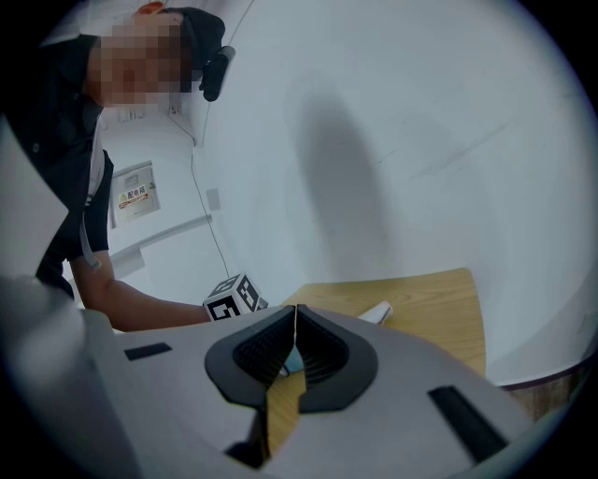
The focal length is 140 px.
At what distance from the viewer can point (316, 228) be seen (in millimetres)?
482

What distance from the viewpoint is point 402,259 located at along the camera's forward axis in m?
0.32

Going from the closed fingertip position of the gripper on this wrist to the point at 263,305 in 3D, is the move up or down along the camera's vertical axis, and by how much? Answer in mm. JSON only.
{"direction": "down", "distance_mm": 81}

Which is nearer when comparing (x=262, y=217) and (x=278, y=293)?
(x=262, y=217)

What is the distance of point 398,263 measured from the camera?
0.33 meters

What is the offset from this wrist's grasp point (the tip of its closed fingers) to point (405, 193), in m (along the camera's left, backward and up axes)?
(-0.238, -0.154, 0.153)

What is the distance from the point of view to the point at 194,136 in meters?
1.06

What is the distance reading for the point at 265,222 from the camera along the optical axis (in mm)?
686

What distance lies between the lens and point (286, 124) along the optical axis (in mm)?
393

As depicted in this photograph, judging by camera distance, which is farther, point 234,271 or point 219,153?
point 234,271

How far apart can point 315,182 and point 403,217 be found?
26.3 cm

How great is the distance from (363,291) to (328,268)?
164 millimetres

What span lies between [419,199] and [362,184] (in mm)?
137

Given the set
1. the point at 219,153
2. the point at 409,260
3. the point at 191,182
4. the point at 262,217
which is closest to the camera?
the point at 409,260

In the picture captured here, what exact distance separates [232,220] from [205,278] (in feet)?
1.72

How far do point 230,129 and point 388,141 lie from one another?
2.598 ft

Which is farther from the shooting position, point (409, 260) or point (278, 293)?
point (278, 293)

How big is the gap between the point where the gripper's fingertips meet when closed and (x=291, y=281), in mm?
649

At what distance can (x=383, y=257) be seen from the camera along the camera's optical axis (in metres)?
0.35

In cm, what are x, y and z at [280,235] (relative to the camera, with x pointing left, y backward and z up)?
(8.8, -64.2, 1.5)

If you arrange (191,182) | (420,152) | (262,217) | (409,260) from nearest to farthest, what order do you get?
(420,152) < (409,260) < (262,217) < (191,182)

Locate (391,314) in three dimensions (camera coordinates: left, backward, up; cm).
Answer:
(-19.1, -24.1, -15.8)

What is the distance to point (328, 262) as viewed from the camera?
50.5 centimetres

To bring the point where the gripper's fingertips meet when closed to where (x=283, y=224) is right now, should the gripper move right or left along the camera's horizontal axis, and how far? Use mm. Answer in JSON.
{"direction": "left", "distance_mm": 63}

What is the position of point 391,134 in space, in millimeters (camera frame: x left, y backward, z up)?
(-194, -229, 223)

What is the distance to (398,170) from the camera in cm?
25.2

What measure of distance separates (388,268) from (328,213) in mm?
236
